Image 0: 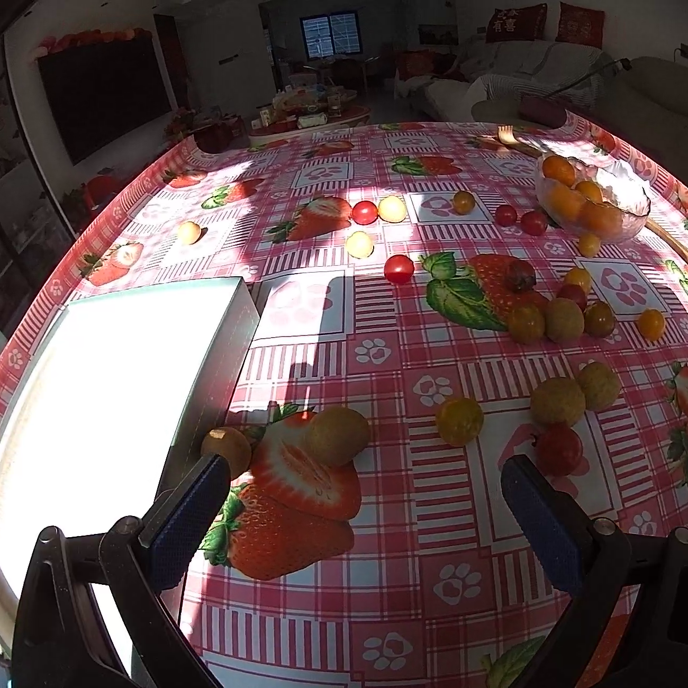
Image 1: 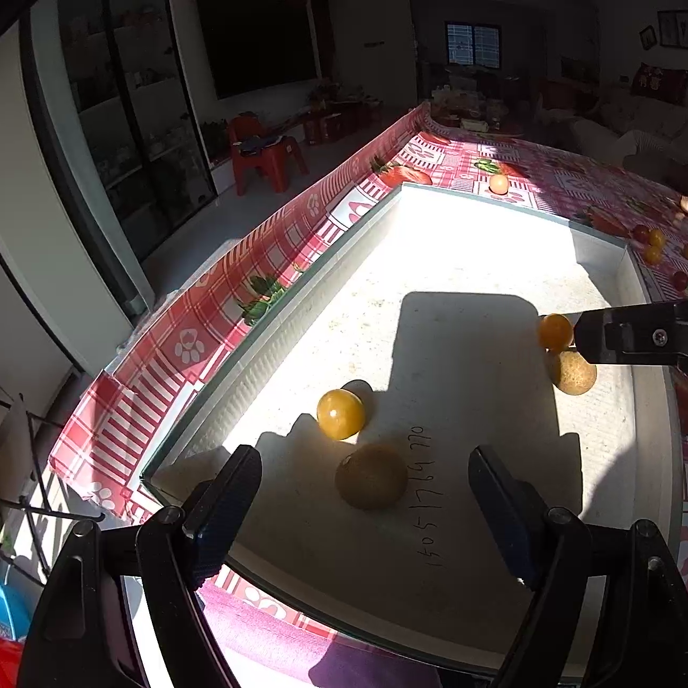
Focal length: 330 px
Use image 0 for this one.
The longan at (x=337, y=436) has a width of 1 inch.
